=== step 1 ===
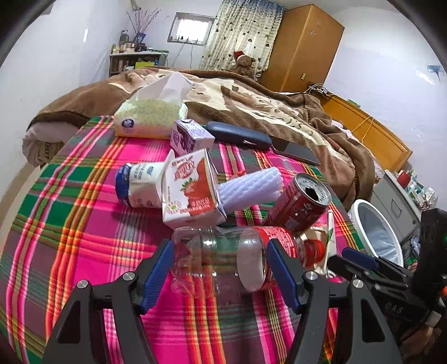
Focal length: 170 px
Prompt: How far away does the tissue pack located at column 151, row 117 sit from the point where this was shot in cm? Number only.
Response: 25.6

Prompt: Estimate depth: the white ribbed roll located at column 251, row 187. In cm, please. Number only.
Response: 16.9

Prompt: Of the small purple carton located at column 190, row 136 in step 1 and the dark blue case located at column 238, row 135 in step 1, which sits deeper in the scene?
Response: dark blue case

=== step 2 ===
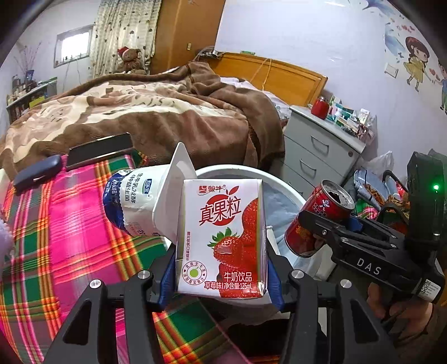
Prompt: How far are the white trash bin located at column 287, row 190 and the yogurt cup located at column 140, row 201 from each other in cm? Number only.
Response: 26.4

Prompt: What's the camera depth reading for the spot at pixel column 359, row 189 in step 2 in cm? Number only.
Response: 39.5

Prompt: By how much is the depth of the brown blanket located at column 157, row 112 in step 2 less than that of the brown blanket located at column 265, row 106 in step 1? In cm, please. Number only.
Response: 32.3

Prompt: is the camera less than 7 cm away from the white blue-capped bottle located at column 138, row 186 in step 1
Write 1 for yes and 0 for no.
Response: 0

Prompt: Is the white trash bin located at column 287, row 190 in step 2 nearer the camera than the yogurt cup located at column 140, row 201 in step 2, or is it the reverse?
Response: yogurt cup

